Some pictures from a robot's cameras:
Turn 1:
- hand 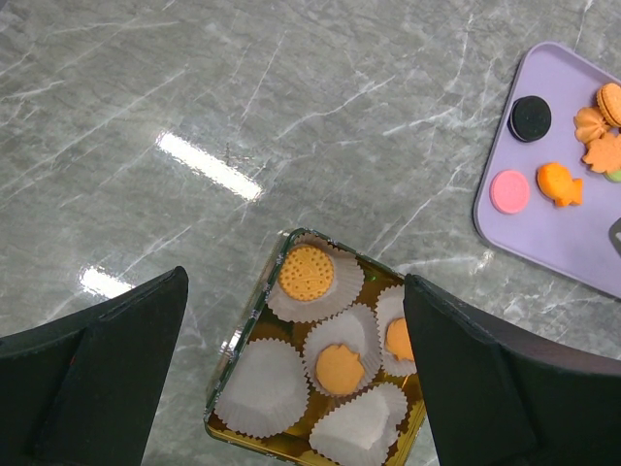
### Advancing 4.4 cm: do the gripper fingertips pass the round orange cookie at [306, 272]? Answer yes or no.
no

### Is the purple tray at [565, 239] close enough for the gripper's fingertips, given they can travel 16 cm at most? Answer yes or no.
no

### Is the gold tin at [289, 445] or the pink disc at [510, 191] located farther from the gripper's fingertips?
pink disc

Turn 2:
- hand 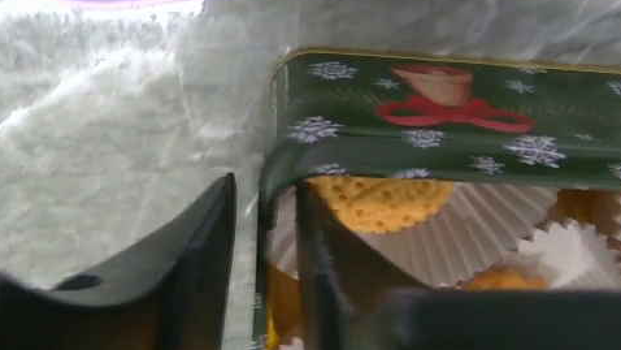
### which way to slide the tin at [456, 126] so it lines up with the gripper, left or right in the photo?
left

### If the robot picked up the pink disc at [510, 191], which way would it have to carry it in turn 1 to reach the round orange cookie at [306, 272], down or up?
down

